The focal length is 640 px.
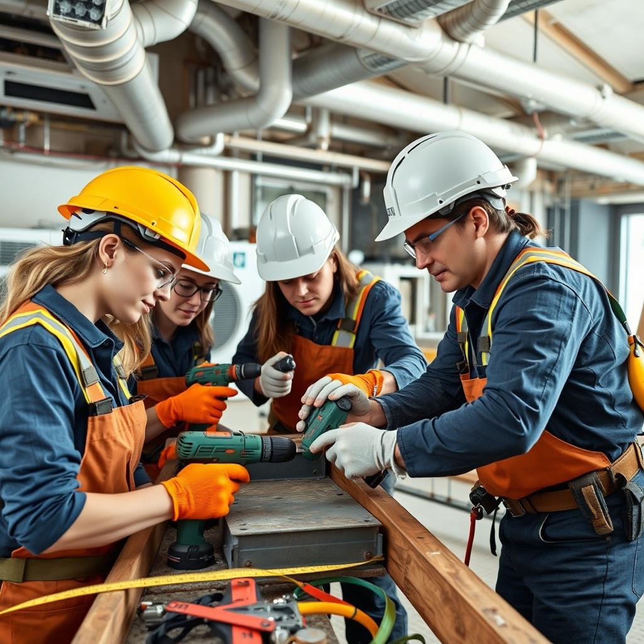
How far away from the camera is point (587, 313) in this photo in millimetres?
1146

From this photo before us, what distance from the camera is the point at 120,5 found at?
2137 mm

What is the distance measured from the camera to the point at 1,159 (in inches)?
157

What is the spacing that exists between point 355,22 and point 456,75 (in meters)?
0.85

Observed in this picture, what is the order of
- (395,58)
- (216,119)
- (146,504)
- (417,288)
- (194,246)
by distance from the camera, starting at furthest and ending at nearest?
(417,288), (216,119), (395,58), (194,246), (146,504)

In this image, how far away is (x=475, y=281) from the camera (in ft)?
4.46

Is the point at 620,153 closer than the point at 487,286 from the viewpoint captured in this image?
No

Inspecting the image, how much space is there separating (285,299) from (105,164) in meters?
2.64

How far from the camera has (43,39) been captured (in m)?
3.32

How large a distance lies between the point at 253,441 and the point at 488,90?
9.63 ft

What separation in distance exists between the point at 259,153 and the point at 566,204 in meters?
3.37

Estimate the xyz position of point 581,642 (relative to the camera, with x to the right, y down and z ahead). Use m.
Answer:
(0.49, 0.60, 1.20)

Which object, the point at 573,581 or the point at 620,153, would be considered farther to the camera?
the point at 620,153

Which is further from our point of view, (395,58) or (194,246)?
(395,58)

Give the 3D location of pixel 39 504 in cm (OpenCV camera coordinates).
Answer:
(-41, 27, 94)

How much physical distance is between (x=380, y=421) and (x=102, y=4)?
5.28 ft

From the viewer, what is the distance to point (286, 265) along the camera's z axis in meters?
2.02

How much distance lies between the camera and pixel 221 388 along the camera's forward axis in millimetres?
1844

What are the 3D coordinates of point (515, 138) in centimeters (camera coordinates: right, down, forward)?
(132, -125, 436)

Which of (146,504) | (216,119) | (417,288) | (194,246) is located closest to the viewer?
(146,504)

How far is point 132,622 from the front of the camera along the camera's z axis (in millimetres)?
971

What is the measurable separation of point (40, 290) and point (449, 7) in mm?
2052

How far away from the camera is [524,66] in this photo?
3.30 metres
